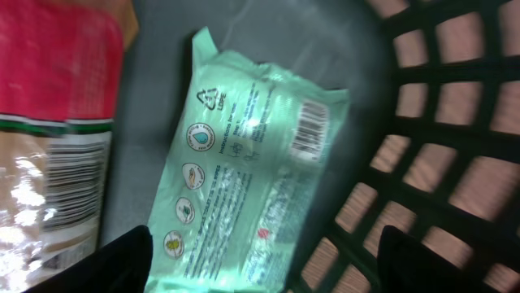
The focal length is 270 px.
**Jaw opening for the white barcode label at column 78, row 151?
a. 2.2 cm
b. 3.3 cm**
a

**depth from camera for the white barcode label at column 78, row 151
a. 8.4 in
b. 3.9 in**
b

